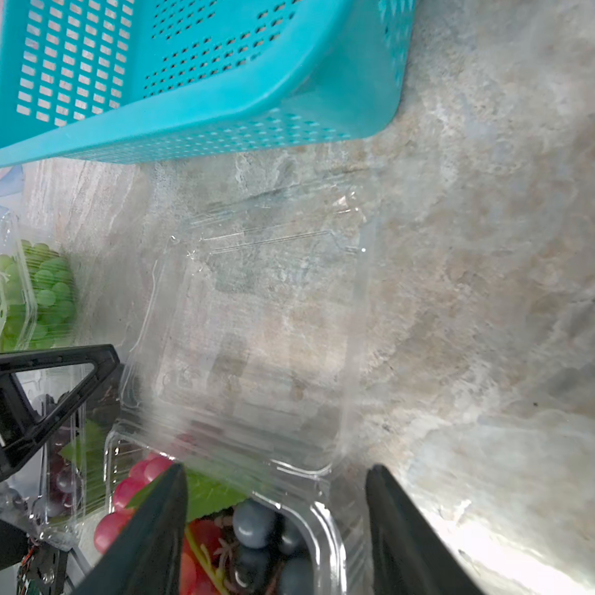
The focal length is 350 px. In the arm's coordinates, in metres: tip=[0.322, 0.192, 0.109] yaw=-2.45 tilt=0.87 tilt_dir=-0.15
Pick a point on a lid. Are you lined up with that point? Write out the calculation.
Lid: pixel (243, 356)
Going straight down, the gripper lands at: (414, 420)
Offset right in the image: about -0.117 m
Offset up in the image: about 0.026 m
Image right, in the arm's axes = (cos(yaw), sin(yaw)) = (cos(-2.45), sin(-2.45)) = (-0.770, -0.638)
Image up, in the arm's axes = (-sin(yaw), cos(yaw)) = (0.638, -0.770)
Move = offset right * image right + offset up * image up = -0.117 * (-0.770, -0.638) + 0.026 * (0.638, -0.770) = (0.107, 0.055) m
Goal = tip + move = (0.322, 0.192) + (0.107, 0.055) = (0.429, 0.247) m
Length of the move = sqrt(0.107^2 + 0.055^2) = 0.120 m
Lined up (within 0.02 m)? 0.120 >= 0.02, so no
